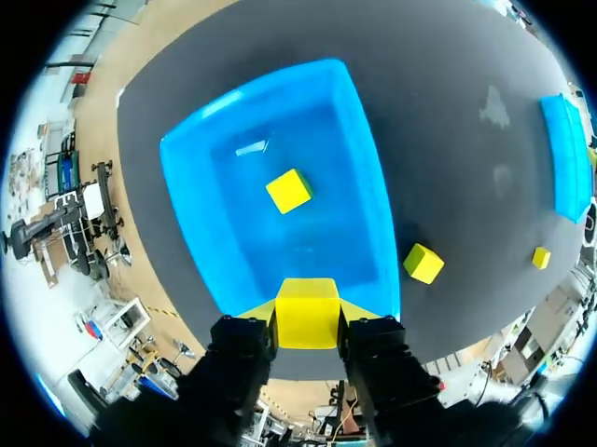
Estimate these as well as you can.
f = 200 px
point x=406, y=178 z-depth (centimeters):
18
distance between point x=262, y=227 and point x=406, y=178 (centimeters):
16
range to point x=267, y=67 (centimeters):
16
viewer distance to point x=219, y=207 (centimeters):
21
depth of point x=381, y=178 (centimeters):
12
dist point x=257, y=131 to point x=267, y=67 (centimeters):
8
